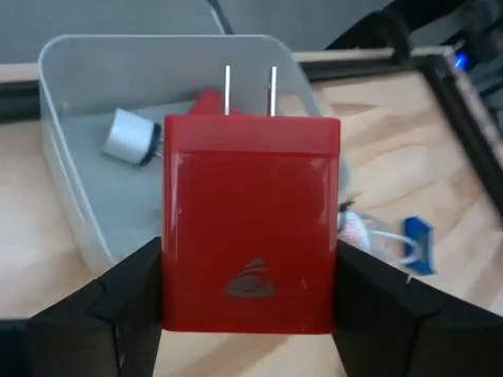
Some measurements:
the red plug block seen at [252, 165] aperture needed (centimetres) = 4.3
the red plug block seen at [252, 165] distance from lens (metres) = 0.082
